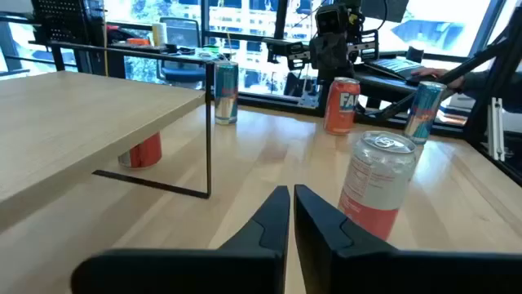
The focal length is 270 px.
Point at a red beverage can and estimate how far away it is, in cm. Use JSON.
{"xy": [345, 88], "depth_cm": 56.2}
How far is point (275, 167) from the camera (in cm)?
45.8
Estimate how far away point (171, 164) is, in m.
0.432
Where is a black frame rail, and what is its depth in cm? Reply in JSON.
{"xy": [164, 187], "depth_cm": 37.3}
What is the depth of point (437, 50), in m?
3.094
